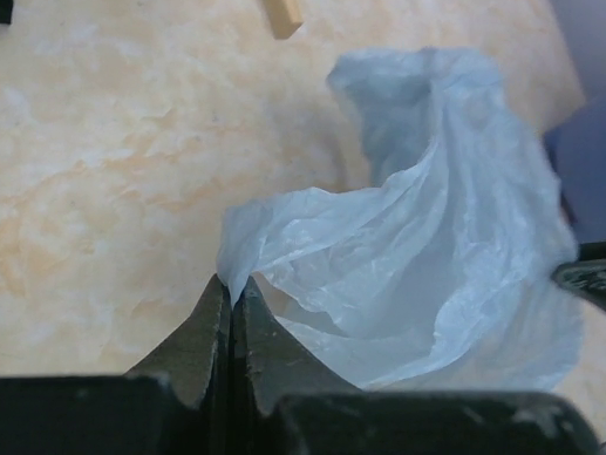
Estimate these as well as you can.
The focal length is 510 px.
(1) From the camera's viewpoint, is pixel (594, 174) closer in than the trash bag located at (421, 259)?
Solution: No
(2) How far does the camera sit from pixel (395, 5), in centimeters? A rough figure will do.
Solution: 54 centimeters
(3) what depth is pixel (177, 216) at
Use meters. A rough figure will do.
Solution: 0.32 meters
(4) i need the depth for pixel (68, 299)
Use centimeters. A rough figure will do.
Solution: 27 centimeters
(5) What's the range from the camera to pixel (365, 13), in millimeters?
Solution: 509 millimeters
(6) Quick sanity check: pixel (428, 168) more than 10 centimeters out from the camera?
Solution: Yes
